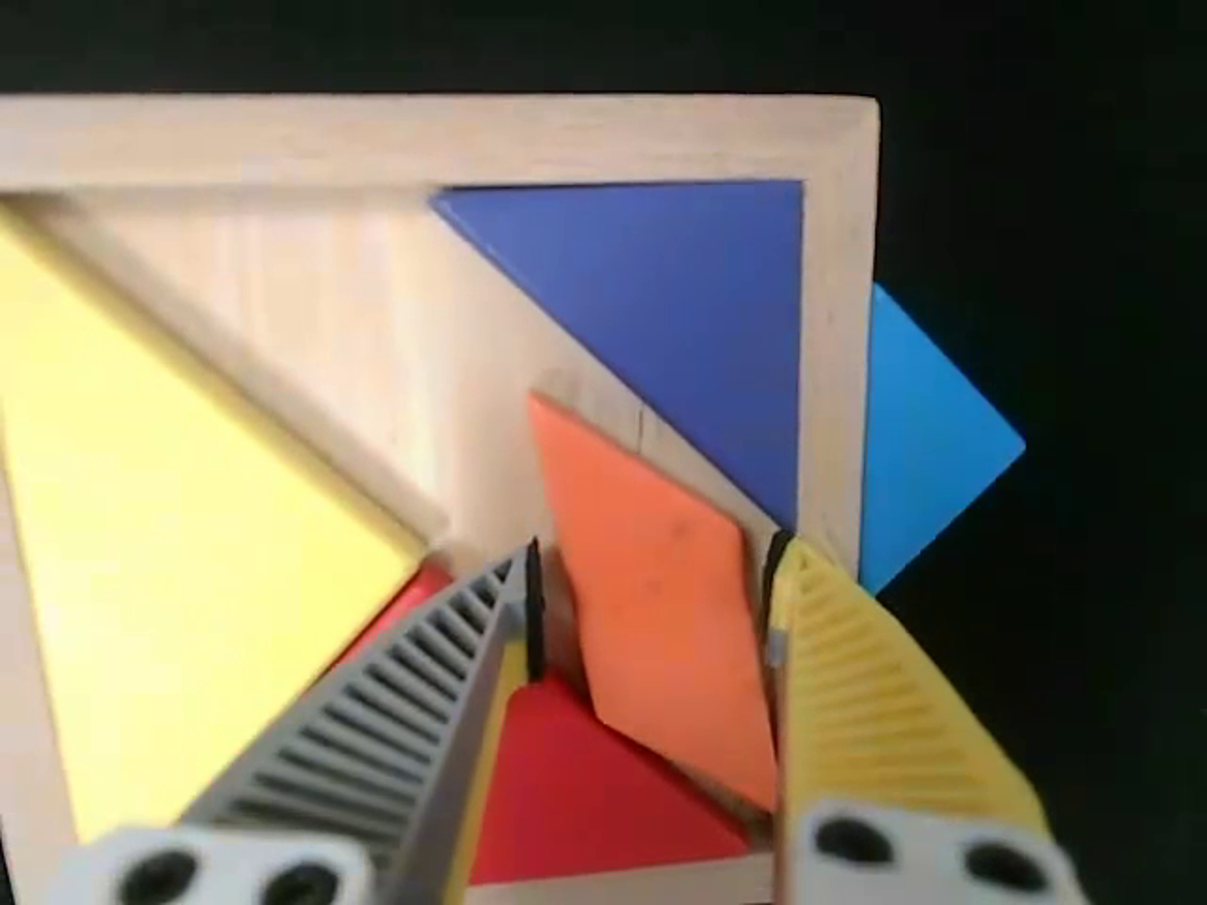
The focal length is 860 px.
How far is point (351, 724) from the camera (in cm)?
9.2
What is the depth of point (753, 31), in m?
0.114
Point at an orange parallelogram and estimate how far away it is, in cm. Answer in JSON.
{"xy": [649, 536], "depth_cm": 12.6}
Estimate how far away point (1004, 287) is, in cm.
12.7
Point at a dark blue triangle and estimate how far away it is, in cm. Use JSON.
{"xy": [661, 283], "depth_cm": 11.9}
